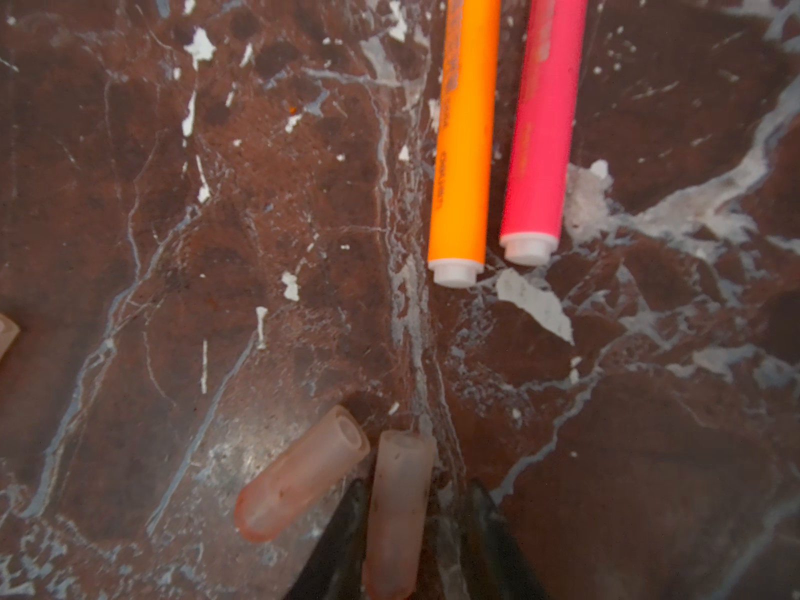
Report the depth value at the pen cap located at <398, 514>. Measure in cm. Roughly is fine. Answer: 9
